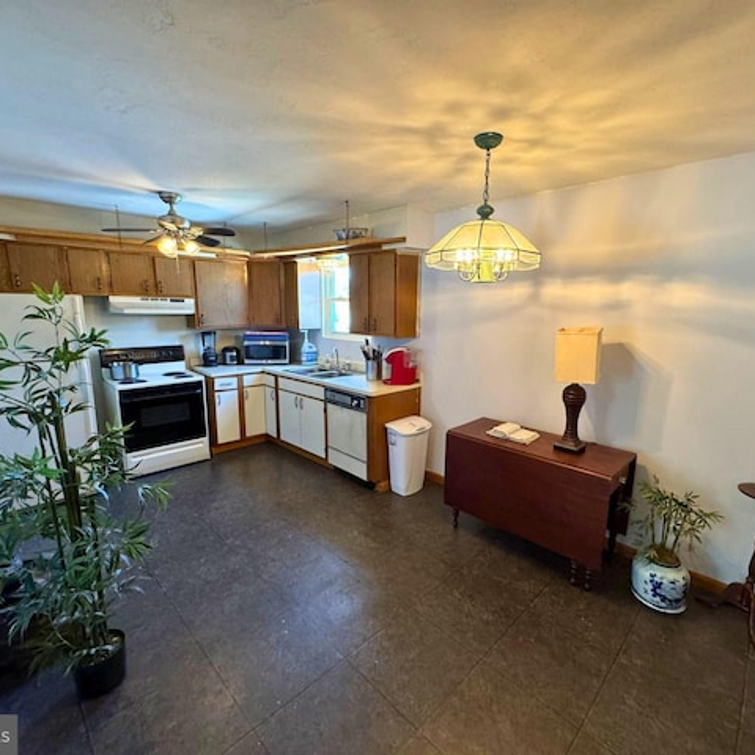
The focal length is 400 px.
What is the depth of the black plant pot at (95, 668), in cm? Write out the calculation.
Edges: (125, 642), (78, 693)
Real span ~ 29.5 cm
Span in the image = sqrt((125 - 78)**2 + (693 - 642)**2) = 69 px
Distance = focal length * real span / span in the image = 400 * 29.5 / 69 = 171.0 cm
